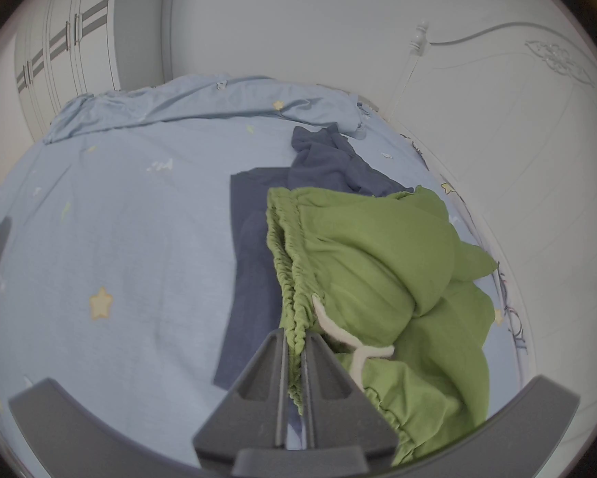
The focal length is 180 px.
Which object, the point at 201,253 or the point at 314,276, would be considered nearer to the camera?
the point at 314,276

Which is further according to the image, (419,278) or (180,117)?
(180,117)

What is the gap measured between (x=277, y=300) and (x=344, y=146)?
34.6cm

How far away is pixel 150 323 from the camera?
0.417 ft

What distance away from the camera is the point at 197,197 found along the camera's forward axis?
225mm

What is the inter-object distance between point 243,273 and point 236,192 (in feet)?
0.407

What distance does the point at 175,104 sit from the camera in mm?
352

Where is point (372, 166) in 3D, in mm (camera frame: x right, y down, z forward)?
(174, -168, 380)

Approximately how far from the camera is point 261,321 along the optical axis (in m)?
0.148

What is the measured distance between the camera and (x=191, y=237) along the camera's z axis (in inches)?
7.43

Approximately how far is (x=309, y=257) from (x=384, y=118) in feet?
3.262

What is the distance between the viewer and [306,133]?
37.0 cm

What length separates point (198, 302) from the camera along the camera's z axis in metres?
0.152

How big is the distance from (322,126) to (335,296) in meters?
0.482

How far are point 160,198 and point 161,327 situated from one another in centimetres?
17.7

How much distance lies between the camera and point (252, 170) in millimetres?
273

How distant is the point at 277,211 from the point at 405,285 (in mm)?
130

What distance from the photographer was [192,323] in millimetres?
140

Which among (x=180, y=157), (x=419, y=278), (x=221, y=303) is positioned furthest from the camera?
(x=180, y=157)

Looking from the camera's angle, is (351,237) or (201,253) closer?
(351,237)

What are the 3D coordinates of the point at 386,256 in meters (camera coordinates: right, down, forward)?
(0.067, 0.013, 0.127)

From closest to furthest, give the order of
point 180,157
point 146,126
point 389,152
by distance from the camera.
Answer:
point 180,157, point 146,126, point 389,152

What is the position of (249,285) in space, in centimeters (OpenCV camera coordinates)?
(-4.8, 4.6, 16.7)
